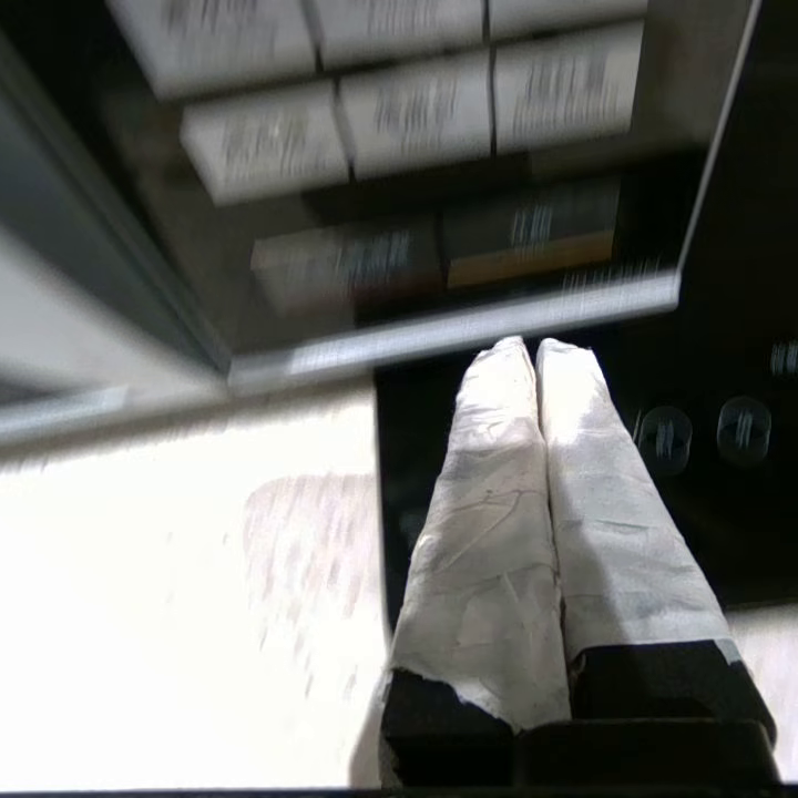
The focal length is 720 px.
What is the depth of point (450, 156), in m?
0.118
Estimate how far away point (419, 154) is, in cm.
11.6
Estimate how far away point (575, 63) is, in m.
0.106
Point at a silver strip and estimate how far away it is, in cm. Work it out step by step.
Position in the image: (340, 356)
Edge pixels: (229, 377), (679, 287)
Apparent size = √((679 − 229)² + (377 − 287)²) = 459 px
Actual size ≈ 10.3 cm
Depth = focal length × actual size / apparent size = 720 × 10.3 / 459 = 16.2 cm
